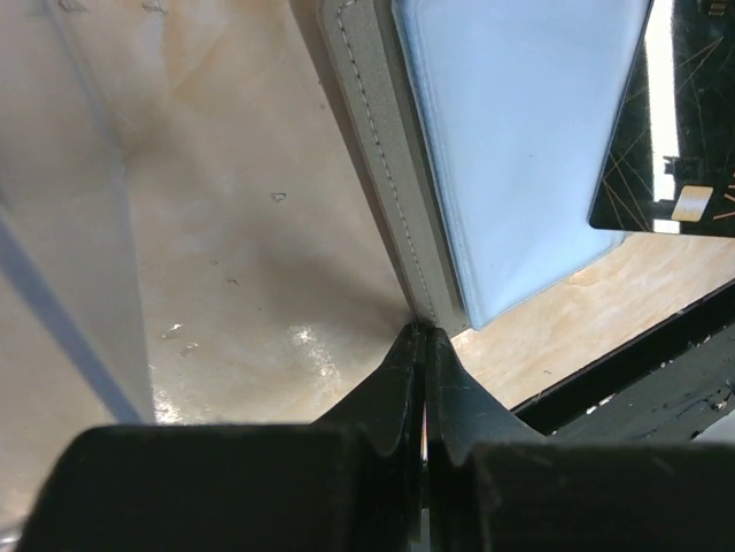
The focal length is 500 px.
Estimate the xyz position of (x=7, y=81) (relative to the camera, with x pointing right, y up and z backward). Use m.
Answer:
(-0.054, 0.030, -0.081)

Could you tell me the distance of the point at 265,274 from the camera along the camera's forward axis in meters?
0.119

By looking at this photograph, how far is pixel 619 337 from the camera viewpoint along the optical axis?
0.205 meters

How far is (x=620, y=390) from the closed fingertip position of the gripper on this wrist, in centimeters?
14.5

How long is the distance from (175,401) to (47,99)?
0.076 metres

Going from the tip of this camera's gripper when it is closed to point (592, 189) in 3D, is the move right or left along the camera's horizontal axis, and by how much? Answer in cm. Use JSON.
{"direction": "right", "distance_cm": 4.6}

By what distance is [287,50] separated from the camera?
0.302ft

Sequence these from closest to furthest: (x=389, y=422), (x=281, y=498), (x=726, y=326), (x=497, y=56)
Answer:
(x=281, y=498)
(x=389, y=422)
(x=497, y=56)
(x=726, y=326)

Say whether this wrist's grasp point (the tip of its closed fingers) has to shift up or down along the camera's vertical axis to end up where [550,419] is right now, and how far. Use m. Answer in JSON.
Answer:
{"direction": "down", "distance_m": 0.049}

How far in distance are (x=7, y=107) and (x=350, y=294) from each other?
0.078 m

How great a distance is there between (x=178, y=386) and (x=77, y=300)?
0.034 m

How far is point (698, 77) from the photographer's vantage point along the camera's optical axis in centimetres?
11.0

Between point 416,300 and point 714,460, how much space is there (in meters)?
0.112

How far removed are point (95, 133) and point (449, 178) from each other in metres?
0.071

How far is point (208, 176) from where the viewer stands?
0.330 ft

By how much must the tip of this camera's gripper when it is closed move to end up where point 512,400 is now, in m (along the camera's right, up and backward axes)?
(0.043, -0.032, -0.051)

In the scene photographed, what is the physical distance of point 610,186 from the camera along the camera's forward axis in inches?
5.18

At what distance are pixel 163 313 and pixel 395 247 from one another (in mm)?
56

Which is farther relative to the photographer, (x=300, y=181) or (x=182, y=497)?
(x=300, y=181)

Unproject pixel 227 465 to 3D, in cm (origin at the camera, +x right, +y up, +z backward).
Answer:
(-0.9, -1.2, -3.3)

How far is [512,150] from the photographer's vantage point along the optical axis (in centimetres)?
11.7

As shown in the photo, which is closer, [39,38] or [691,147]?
[39,38]

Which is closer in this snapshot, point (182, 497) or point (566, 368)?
point (182, 497)

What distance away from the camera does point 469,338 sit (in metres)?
0.163

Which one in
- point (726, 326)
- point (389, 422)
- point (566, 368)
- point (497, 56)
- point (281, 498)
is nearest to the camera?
point (281, 498)

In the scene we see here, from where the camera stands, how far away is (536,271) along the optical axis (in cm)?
14.6

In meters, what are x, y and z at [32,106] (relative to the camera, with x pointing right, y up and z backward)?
(-0.053, 0.027, -0.084)
